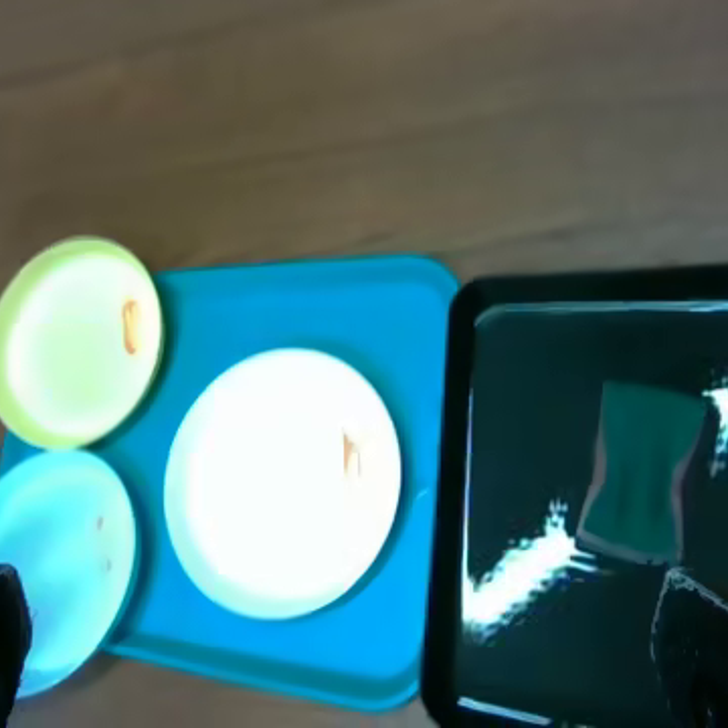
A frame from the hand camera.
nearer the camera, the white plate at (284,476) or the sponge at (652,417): sponge
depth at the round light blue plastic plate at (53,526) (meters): 0.544
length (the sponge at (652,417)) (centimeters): 10.2
